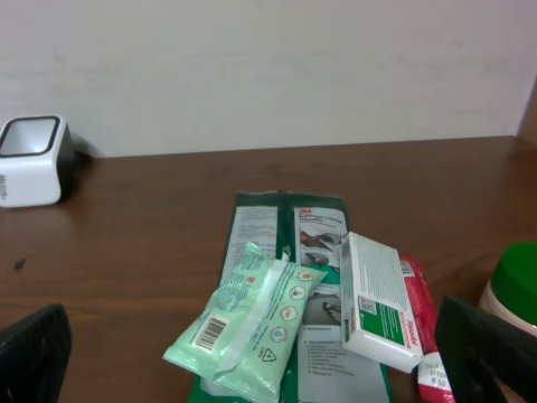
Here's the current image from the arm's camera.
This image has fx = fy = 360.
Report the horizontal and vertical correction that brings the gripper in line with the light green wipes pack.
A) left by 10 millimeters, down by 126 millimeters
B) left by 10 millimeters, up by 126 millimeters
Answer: A
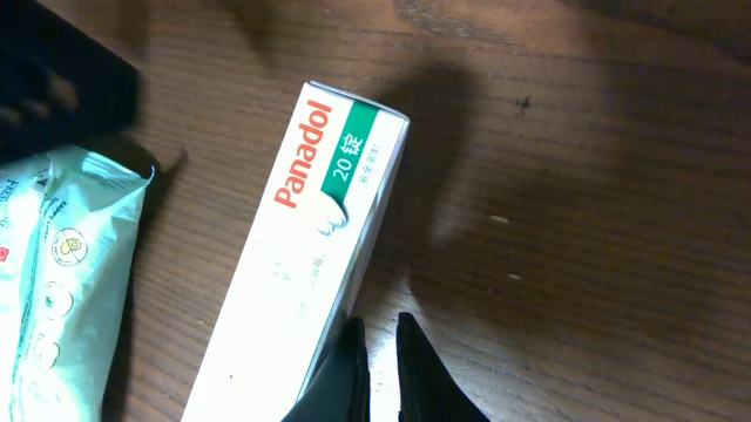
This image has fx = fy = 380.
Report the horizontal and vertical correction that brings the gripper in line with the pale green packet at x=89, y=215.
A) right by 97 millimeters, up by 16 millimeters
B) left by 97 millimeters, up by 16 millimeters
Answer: B
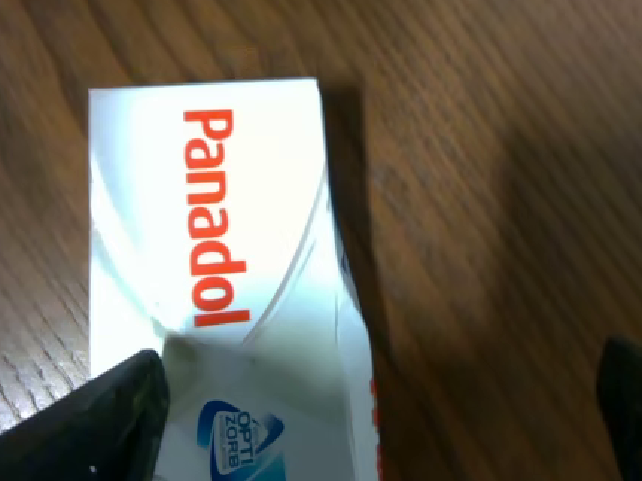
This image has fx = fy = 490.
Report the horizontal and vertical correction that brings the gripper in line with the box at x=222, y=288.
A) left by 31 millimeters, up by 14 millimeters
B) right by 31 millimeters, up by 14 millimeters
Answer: A
